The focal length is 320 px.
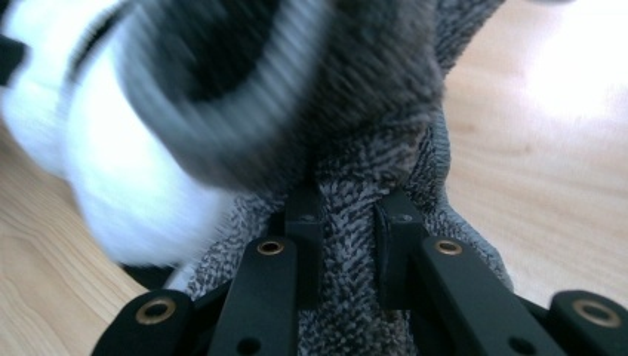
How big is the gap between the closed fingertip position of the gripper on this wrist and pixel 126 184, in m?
0.078

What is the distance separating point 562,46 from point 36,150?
32.8cm

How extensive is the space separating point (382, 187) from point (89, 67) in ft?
0.483

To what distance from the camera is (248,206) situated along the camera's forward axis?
0.091 metres

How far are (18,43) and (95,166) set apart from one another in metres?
0.093

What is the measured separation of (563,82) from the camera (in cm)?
20.6

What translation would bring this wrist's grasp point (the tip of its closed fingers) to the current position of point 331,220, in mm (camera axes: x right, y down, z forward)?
(-4, 4, -29)

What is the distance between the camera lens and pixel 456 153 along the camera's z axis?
0.634 feet

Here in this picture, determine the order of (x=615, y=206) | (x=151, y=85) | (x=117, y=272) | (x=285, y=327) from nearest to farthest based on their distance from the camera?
(x=285, y=327) < (x=151, y=85) < (x=615, y=206) < (x=117, y=272)

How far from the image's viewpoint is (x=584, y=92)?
0.654ft

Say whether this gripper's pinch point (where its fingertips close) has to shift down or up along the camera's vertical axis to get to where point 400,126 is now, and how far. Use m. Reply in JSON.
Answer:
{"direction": "up", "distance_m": 0.019}

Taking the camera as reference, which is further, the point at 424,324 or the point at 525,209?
the point at 525,209

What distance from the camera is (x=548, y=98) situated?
7.94 inches

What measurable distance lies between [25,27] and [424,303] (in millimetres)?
220

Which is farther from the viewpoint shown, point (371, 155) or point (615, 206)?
point (615, 206)

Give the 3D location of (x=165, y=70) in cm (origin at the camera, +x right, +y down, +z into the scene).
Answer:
(-3.3, -2.4, 7.0)

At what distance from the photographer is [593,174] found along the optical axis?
6.82 inches

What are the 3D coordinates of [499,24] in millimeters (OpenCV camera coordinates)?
(141, -116, 242)

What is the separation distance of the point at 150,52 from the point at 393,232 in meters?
0.067

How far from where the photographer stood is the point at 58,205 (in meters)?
0.226

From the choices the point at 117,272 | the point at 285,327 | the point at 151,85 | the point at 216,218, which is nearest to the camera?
the point at 285,327

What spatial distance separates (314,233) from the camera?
7.4cm

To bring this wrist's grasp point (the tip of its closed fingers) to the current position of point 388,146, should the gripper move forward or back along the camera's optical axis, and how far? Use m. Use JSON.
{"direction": "back", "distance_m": 0.030}

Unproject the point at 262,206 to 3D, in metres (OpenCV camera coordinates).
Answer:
(-0.014, 0.008, 0.090)

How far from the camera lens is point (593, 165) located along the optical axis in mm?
175

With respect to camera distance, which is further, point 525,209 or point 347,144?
point 525,209

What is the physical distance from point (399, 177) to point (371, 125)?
0.017m
